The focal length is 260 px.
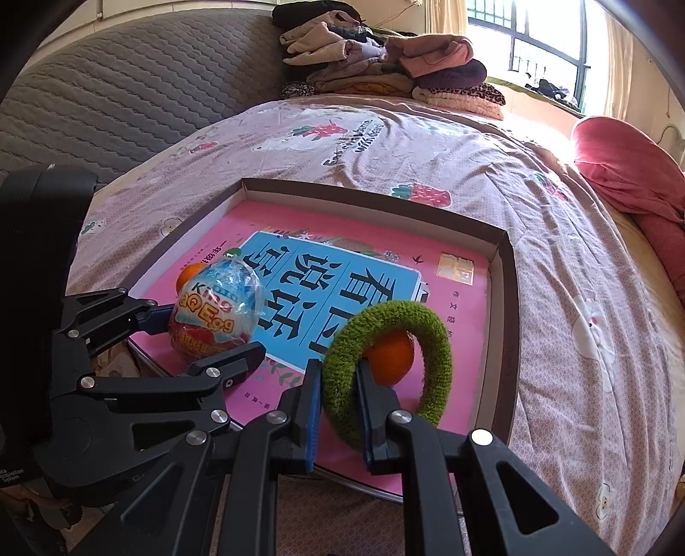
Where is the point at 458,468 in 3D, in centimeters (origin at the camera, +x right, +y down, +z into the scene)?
(3.7, 5.3, 6.4)

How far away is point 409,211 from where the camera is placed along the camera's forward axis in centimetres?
23.7

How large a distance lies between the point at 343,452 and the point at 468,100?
115.8 centimetres

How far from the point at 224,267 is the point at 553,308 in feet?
0.878

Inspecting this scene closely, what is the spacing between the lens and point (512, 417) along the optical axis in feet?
0.336

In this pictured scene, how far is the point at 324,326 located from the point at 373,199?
143mm

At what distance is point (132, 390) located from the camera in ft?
0.258

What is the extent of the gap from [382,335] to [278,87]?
1.327 metres

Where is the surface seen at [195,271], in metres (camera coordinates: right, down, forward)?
(-0.108, -0.021, 0.174)

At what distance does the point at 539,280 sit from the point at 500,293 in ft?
0.238

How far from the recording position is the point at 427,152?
378mm

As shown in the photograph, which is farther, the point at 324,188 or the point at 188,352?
the point at 324,188

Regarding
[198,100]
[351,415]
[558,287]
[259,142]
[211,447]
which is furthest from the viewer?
[198,100]

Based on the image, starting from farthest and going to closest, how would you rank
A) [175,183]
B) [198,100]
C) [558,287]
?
1. [198,100]
2. [175,183]
3. [558,287]

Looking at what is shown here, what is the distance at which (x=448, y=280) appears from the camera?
203mm

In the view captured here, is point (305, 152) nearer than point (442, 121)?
Yes

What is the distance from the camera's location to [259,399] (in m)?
0.148

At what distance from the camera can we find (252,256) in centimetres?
23.4

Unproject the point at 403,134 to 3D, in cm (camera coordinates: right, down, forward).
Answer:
(12.3, -31.9, 42.8)

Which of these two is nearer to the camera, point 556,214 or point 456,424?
point 456,424

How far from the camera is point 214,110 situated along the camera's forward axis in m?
0.706

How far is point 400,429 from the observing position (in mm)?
74

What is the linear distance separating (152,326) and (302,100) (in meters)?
0.916
